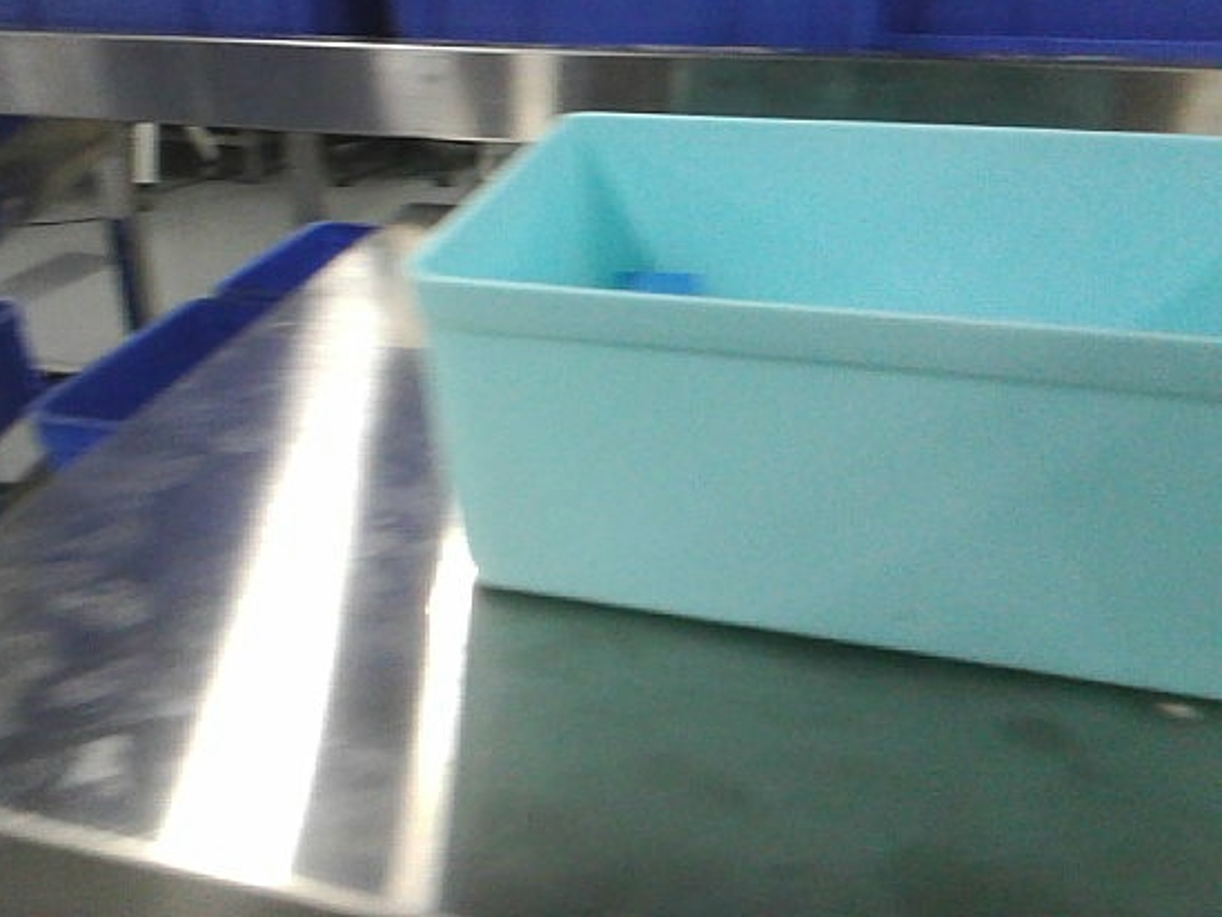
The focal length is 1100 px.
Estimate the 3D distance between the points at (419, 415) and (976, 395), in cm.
14.1
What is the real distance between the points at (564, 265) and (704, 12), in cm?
29.7
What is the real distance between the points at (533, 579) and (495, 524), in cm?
2.1
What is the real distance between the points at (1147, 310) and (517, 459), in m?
0.312
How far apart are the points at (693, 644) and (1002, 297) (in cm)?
25.2
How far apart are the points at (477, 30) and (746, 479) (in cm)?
55.5
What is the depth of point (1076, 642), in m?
0.278
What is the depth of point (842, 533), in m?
0.283
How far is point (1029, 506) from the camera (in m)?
0.267
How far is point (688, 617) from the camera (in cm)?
30.4
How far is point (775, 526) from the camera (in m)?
0.286
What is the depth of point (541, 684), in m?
0.324
